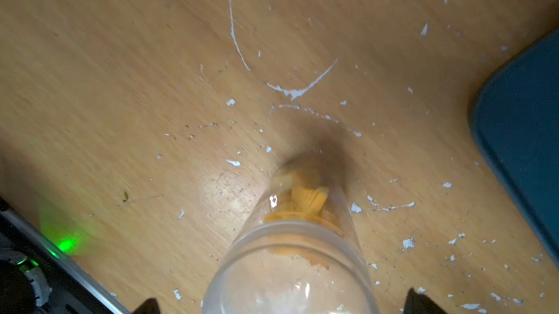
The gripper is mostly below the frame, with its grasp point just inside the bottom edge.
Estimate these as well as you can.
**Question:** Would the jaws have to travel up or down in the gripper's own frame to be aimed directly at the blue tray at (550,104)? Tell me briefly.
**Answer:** Go up.

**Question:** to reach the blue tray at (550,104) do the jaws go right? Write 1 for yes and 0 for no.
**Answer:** 1

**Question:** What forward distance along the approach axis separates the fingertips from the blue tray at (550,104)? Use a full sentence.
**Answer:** The forward offset of the blue tray at (550,104) from the gripper's fingertips along the approach axis is 11 cm.

